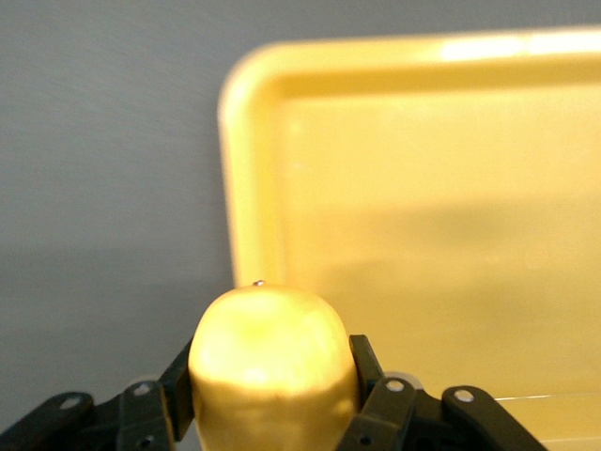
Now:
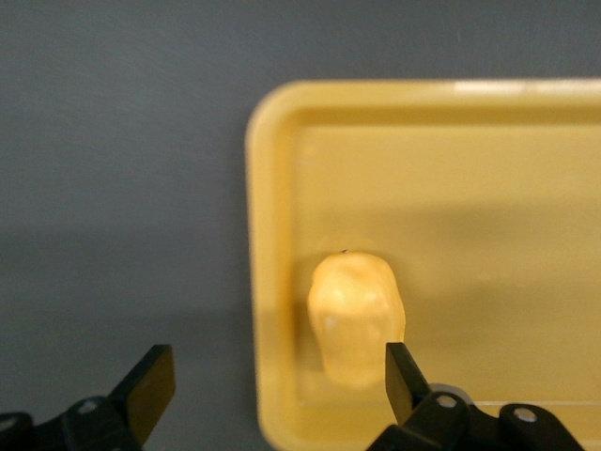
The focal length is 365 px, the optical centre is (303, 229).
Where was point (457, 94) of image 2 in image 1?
[449, 52]
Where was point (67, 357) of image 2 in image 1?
[38, 372]
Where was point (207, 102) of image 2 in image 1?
[176, 80]
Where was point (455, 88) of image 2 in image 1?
[446, 45]
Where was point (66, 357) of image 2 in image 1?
[37, 372]
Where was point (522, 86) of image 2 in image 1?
[519, 39]
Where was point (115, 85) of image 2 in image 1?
[73, 65]
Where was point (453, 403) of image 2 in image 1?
on the gripper
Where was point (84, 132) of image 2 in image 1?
[42, 120]
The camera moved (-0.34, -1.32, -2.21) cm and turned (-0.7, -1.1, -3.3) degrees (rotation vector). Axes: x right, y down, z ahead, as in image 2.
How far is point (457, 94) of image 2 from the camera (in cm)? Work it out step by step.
In image 1: (449, 52)
Lens distortion: small
With the camera's turn undone = (449, 52) rotated by (0.7, 1.1, 3.3) degrees = (468, 54)
Parallax in y = 54 - 94 = -40 px
Pixels from centre = 54 - 229 = -175 px
Depth = (focal length * move down - pixels from centre * move ahead) / parallax = (365 * (-1.32) - (-175) * (-2.21)) / (-40) = (-481.8 - 386.75) / (-40) = -868.55 / (-40) = 21.7 cm
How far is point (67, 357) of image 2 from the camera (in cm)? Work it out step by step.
In image 1: (38, 372)
Lens distortion: small
With the camera's turn undone = (38, 372) rotated by (0.7, 1.1, 3.3) degrees = (42, 350)
Parallax in x = 42 - 67 = -25 px
Pixels from centre = 42 - 303 = -261 px
Depth = (focal length * move right - pixels from centre * move ahead) / parallax = (365 * (-0.34) - (-261) * (-2.21)) / (-25) = (-124.1 - 576.81) / (-25) = -700.91 / (-25) = 28.0 cm
